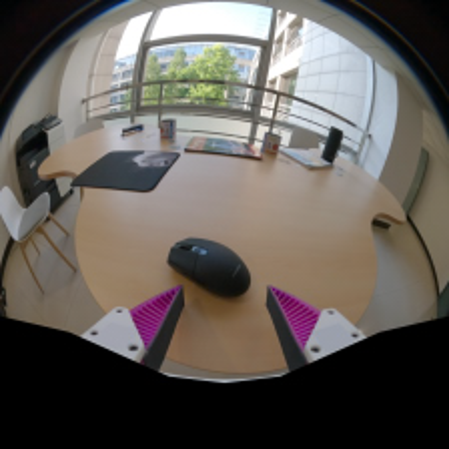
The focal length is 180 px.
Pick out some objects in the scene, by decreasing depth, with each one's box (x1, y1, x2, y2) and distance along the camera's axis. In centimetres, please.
white chair: [289, 128, 319, 148]; 138.9 cm
black speaker: [321, 126, 343, 162]; 70.7 cm
open notebook: [281, 148, 333, 168]; 69.4 cm
mug: [160, 118, 176, 138]; 61.6 cm
mug: [261, 132, 281, 154]; 61.4 cm
black mouse pad: [72, 150, 178, 192]; 41.2 cm
black computer mouse: [168, 239, 251, 297]; 19.9 cm

